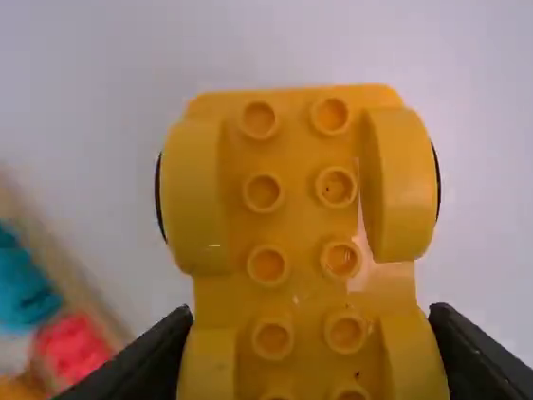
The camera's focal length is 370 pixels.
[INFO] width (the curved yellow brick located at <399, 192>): 0.6 in
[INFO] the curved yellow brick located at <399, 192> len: 1.2 in
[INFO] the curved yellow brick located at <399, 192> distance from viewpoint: 2.7 in
